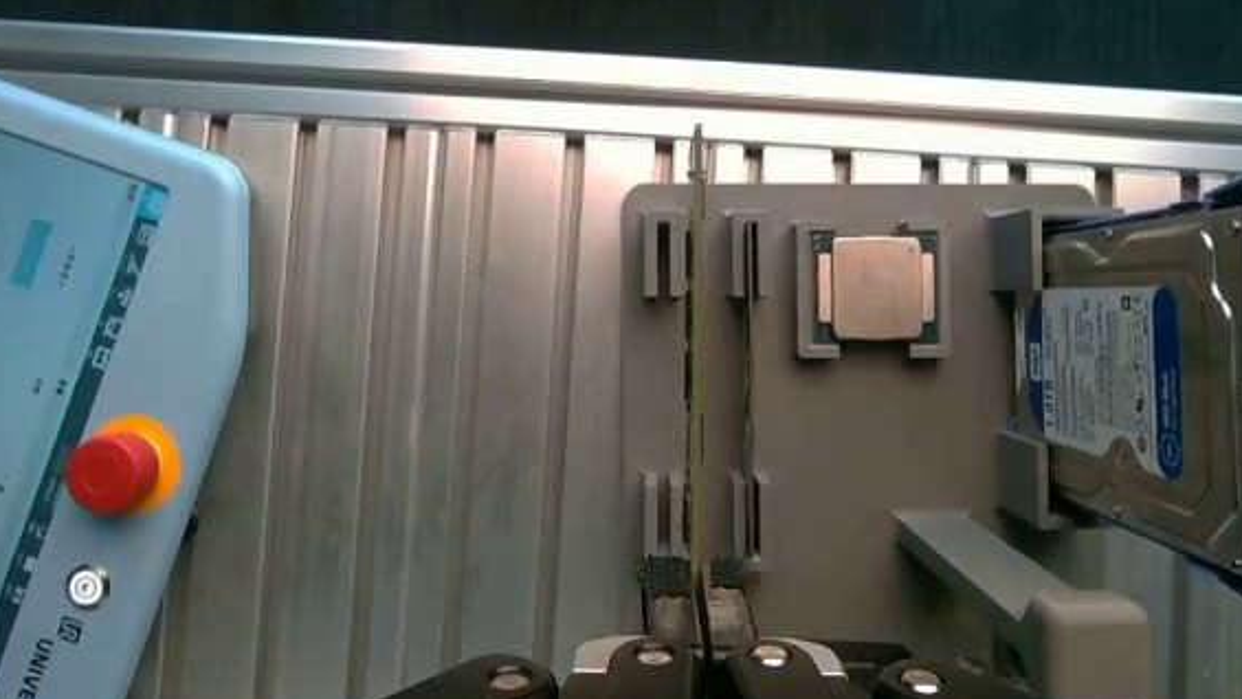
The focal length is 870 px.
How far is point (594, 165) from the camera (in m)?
0.386
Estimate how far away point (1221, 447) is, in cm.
23.9
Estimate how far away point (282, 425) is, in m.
0.375
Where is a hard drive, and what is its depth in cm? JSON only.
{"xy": [1174, 390], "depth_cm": 25.9}
